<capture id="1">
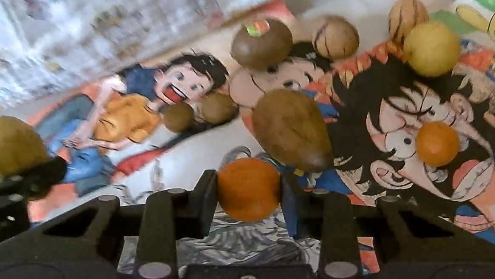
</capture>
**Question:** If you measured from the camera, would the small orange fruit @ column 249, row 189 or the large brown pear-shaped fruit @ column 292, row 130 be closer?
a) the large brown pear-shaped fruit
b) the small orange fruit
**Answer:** b

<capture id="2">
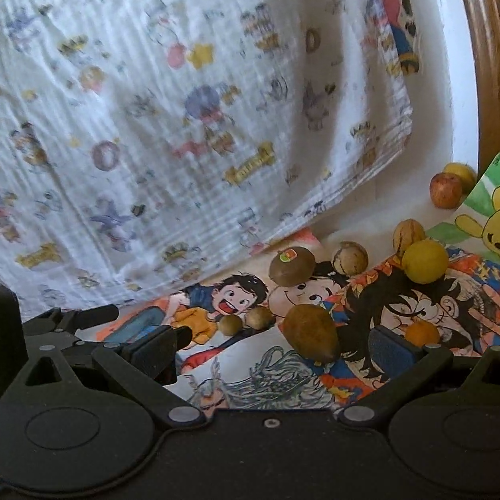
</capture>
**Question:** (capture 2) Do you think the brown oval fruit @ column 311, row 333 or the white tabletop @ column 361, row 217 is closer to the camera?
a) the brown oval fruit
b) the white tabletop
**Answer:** a

